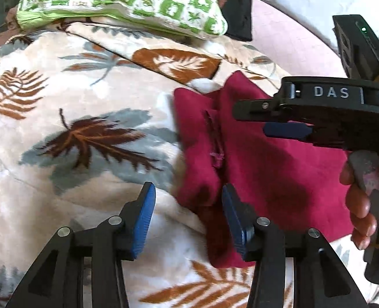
| depth at the spot at pixel x=215, y=208 | 14.6 cm. |
| lens-to-spot at pixel x=144, y=38 distance | 27.7 cm. |
| 3D dist the spot at pixel x=215, y=208 to the maroon garment at x=263, y=165 | 6.5 cm. |
| far object the leaf-print blanket at x=54, y=117 vs the spot at pixel x=248, y=282 | The leaf-print blanket at x=54, y=117. |
| camera-to-maroon garment at x=263, y=165 distance | 16.6 cm. |
| nearer the camera, the spot at pixel x=98, y=229 or the spot at pixel x=178, y=244 | The spot at pixel x=98, y=229. |
| shallower of the spot at pixel x=51, y=115 and the spot at pixel x=59, y=217 | The spot at pixel x=59, y=217. |
